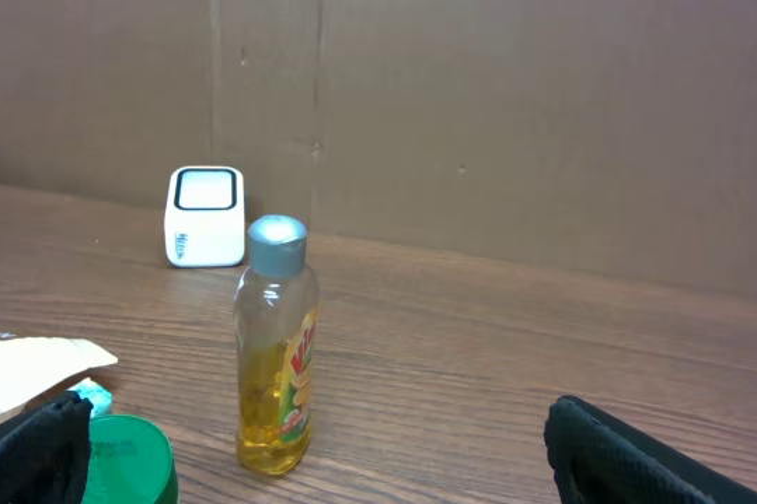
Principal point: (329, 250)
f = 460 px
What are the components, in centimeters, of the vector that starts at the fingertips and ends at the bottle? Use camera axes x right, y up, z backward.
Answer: (-2.9, 0.8, -14.7)
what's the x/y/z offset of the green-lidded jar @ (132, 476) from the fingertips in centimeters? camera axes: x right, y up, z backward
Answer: (-8.3, -6.2, -9.7)
